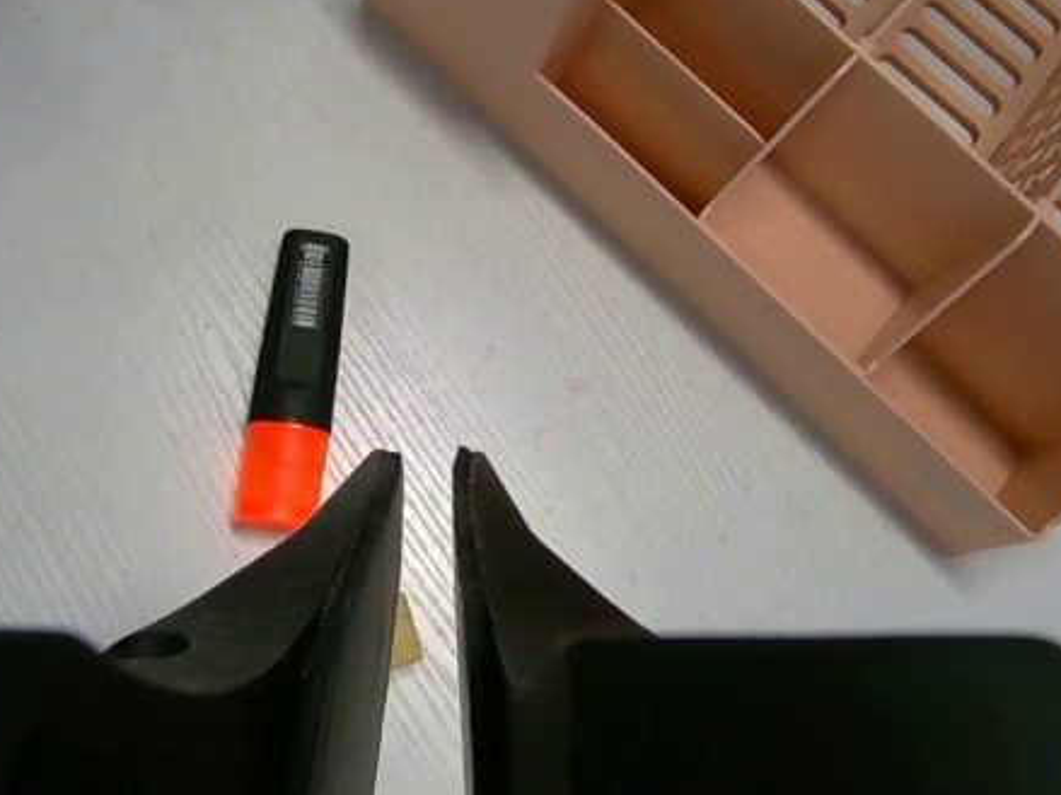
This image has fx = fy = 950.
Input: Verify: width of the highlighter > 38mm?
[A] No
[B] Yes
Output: [A] No
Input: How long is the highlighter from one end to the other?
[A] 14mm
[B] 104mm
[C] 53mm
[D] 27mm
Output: [B] 104mm
